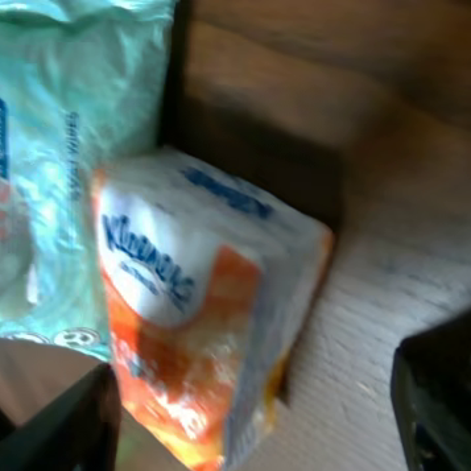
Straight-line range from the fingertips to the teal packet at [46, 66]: 0.082 metres.
